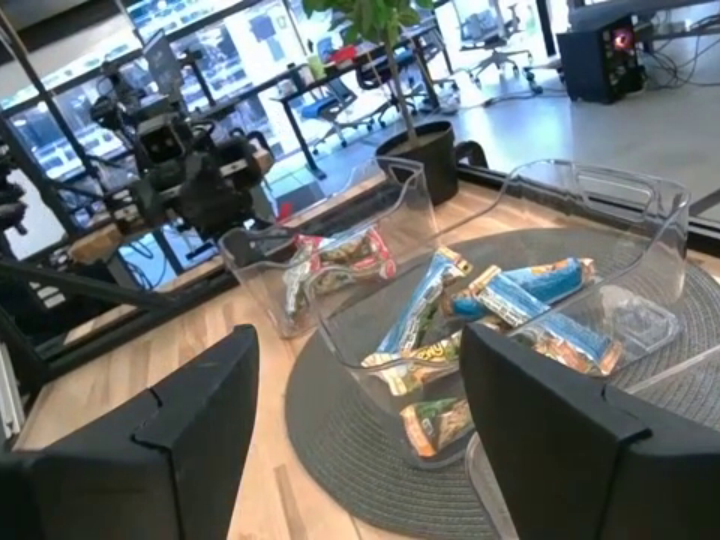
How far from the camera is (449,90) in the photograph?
179.80 inches

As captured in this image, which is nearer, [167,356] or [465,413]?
[465,413]

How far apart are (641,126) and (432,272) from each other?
10.205 feet

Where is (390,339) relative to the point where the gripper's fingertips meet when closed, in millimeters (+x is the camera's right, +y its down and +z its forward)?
(24, 44, 329)

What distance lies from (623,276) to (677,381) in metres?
0.09

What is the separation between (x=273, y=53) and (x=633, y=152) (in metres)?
2.68

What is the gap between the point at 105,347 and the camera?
742mm

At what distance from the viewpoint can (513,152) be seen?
3342 millimetres

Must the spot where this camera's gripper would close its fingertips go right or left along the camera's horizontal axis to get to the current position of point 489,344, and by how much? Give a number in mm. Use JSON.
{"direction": "right", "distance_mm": 22}

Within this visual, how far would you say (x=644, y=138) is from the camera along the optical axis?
9.285ft

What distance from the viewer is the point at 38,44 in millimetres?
3308

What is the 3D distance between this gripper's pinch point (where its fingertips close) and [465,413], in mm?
259

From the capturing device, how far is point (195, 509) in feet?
0.21

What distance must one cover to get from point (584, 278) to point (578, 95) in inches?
146.97

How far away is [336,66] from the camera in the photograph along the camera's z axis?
13.076 feet

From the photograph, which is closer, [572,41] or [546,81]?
[572,41]

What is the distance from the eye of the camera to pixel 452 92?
14.901ft

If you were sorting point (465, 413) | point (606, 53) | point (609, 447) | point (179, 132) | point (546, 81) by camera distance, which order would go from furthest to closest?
1. point (546, 81)
2. point (606, 53)
3. point (179, 132)
4. point (465, 413)
5. point (609, 447)

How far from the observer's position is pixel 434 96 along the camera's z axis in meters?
4.46

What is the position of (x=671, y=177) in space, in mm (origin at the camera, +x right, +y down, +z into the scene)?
(1450, -431, 2371)

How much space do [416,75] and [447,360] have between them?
4705mm

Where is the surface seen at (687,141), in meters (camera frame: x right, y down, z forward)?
(1.679, -0.659, 2.611)

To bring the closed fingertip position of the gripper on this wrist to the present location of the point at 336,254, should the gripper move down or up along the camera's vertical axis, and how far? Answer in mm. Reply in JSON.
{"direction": "up", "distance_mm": 38}

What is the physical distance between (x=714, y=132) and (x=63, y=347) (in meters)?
3.04

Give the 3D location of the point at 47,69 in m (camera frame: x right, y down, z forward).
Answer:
(-2.272, -1.455, 3.359)

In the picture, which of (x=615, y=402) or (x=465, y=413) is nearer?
(x=615, y=402)

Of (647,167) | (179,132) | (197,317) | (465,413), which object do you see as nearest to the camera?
(465,413)
